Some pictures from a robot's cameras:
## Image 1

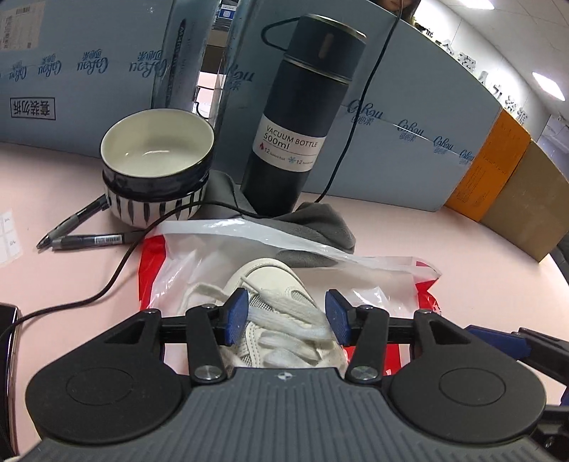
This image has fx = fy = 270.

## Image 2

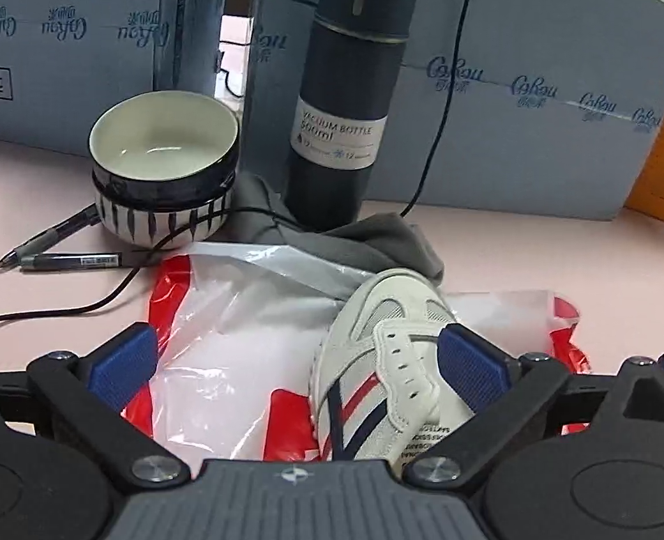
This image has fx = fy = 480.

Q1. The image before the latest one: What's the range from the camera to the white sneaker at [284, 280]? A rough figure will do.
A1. 18 centimeters

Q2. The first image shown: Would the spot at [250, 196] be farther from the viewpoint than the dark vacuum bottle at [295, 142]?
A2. yes

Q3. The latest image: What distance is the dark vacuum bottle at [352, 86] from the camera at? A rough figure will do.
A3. 30 centimeters

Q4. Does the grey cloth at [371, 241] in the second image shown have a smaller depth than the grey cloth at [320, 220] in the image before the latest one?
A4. no

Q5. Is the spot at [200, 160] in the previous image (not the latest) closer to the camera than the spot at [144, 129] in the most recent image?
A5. yes

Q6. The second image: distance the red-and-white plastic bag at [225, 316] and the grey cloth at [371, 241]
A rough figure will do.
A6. 12 centimeters

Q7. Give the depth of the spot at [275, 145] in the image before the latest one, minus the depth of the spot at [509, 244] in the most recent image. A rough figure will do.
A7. -22 centimeters

